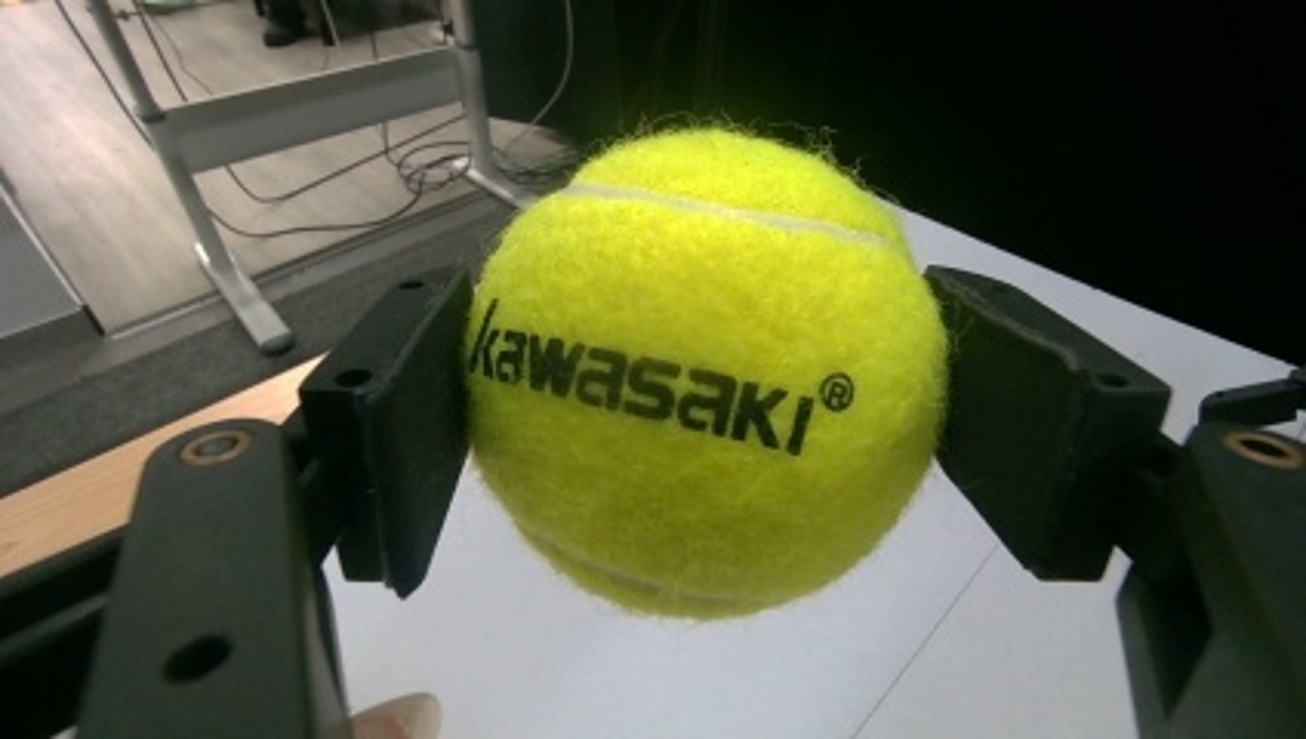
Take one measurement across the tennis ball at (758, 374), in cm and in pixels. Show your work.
Actual size ≈ 6.8 cm
Edges: (469, 374), (944, 374)
Apparent size = 944 − 469 = 475 px
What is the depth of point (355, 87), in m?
1.676
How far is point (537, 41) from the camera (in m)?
1.845
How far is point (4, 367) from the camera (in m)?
1.387
